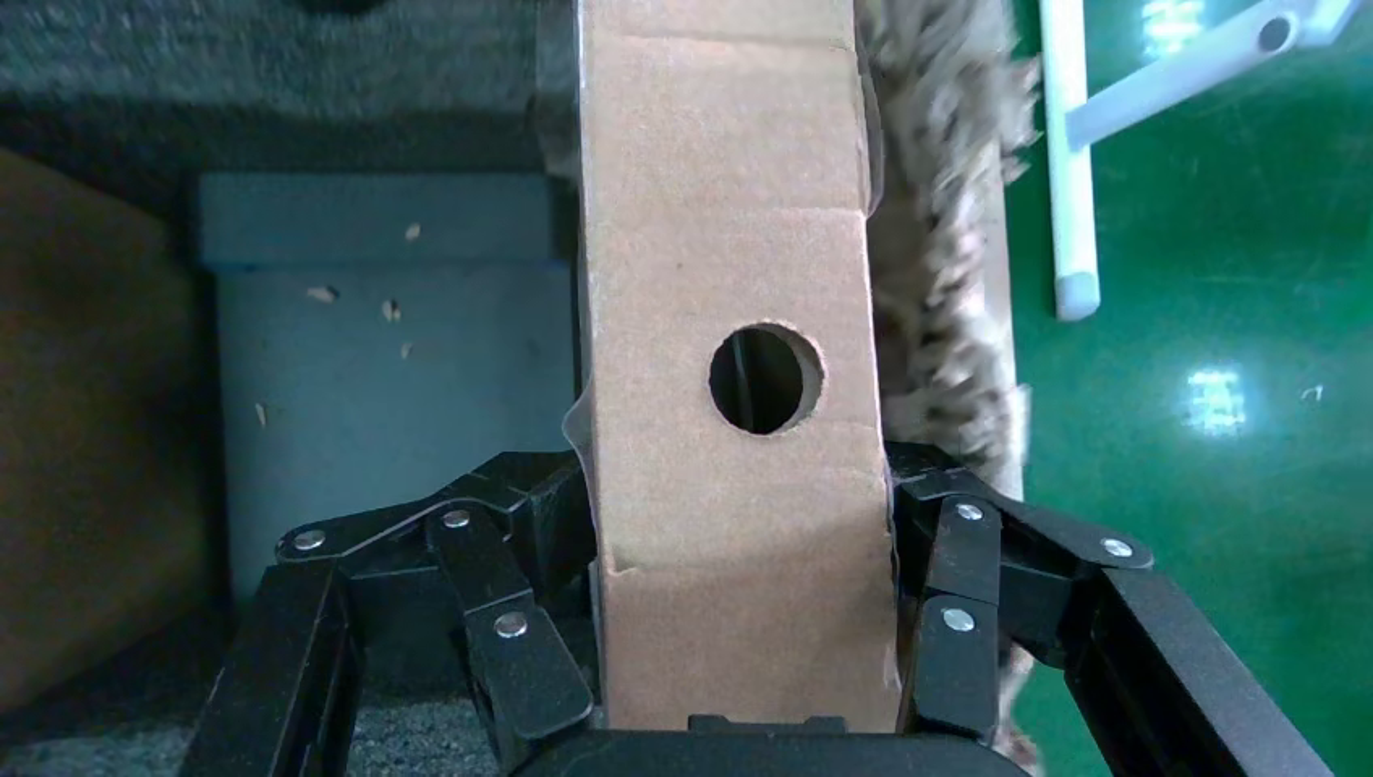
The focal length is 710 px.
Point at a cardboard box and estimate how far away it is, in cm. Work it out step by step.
Location: (740, 517)
Opposite edges: (592, 374), (873, 357)
Apparent span = sqrt((873 - 592)^2 + (374 - 357)^2) = 282 px
Real span: about 4.9 cm
Distance from the camera = focal length * real span / apparent span = 710 * 4.9 / 282 = 12.3 cm
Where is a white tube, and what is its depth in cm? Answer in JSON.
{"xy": [1071, 235], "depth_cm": 102.3}
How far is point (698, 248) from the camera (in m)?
0.119
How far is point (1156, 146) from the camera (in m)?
1.060
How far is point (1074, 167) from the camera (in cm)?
101.2
